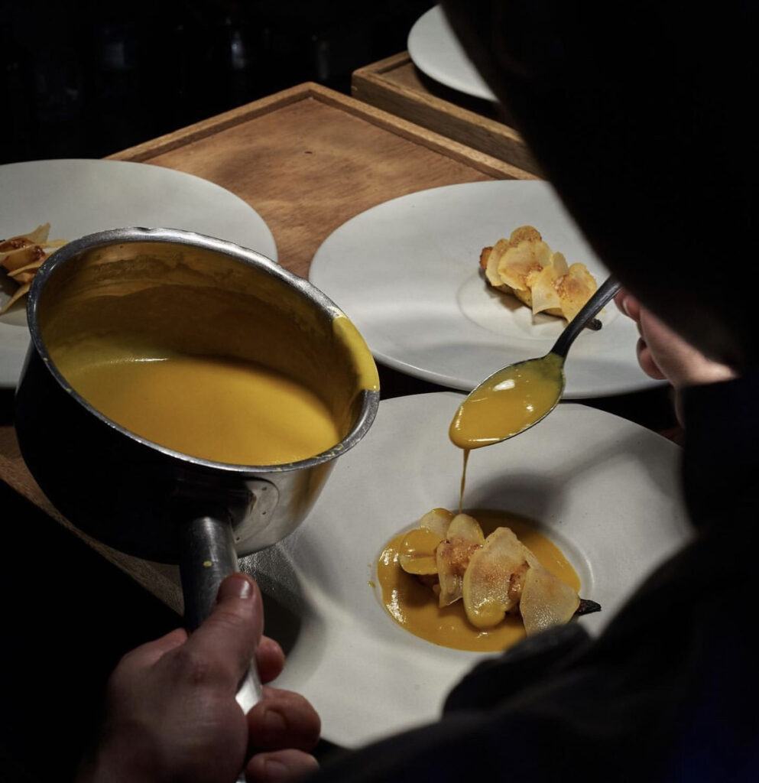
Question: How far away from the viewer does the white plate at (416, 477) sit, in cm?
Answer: 93.6cm

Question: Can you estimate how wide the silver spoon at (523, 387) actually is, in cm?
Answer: 3.7cm

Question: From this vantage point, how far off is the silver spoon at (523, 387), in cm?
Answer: 96.3cm

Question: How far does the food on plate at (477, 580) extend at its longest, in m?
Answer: 0.120m

